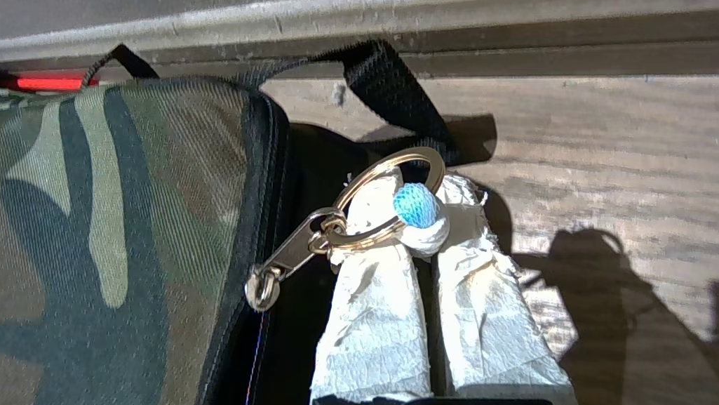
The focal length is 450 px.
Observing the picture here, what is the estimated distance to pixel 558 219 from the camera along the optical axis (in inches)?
9.55

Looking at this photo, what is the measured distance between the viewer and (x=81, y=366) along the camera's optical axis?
0.168 metres

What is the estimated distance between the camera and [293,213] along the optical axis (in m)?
0.142

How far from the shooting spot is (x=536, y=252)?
0.246 metres

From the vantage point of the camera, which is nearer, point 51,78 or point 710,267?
point 710,267

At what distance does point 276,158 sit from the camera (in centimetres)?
14.0

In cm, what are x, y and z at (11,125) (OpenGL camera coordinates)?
(-17.4, 3.8, -23.2)

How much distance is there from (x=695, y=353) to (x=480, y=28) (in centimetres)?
18.7

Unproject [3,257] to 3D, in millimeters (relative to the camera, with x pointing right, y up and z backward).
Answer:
(-162, -25, -210)

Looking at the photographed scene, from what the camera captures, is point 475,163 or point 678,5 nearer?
point 678,5

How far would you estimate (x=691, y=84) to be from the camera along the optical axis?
21.8cm

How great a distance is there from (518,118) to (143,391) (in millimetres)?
228

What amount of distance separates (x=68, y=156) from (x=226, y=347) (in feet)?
0.410

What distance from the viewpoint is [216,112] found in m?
0.153

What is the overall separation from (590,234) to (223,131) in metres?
0.190

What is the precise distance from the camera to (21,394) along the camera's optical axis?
0.597 ft

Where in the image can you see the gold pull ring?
[389,196]

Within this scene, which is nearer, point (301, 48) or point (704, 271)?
point (704, 271)
